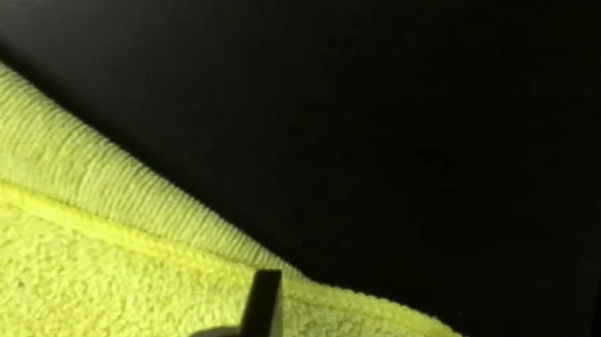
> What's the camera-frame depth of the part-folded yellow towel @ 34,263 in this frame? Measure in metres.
The part-folded yellow towel @ 34,263 sits about 0.189 metres away.
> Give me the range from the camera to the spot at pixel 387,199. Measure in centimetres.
Looks like 17.5 centimetres.
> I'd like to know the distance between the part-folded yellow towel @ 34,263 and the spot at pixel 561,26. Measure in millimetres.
173 millimetres
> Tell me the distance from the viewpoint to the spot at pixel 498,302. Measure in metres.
The depth is 0.178 metres.
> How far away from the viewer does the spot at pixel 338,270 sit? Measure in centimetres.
18.2 centimetres or so.
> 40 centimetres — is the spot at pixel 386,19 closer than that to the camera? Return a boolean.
True
